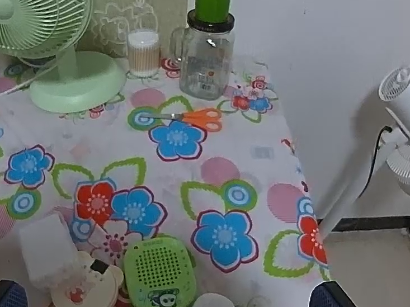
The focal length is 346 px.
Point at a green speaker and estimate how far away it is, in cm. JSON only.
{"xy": [163, 274], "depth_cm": 36.4}
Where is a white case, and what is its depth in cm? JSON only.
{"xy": [45, 252], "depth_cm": 34.2}
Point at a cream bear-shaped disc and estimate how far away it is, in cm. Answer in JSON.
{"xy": [84, 291], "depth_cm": 34.7}
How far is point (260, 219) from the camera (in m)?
0.419
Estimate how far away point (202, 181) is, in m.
0.455
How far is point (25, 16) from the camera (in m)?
0.359
